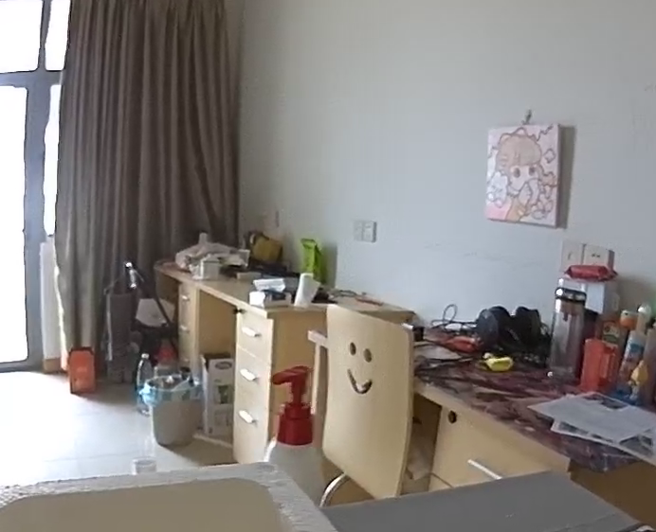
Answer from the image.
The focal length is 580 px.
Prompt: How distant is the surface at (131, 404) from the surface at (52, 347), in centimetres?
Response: Approximately 92.1 cm.

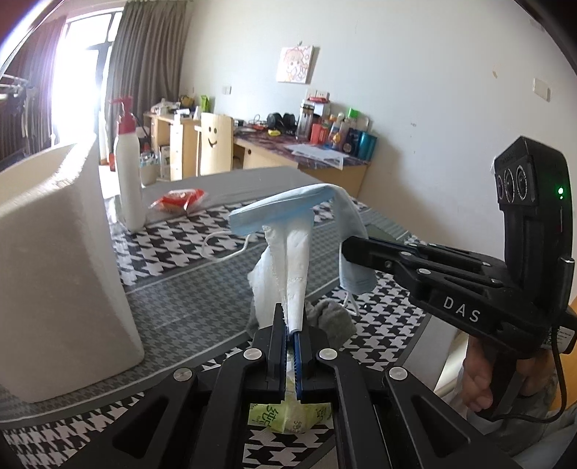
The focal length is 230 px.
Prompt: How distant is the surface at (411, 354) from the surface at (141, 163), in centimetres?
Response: Approximately 263.0 cm.

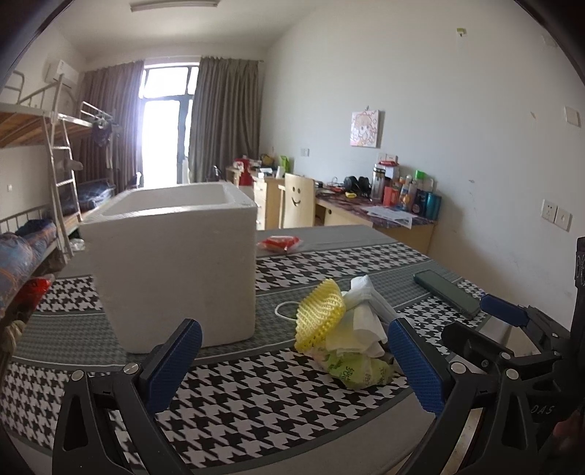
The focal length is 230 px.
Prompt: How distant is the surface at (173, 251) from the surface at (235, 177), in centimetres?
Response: Approximately 293.4 cm.

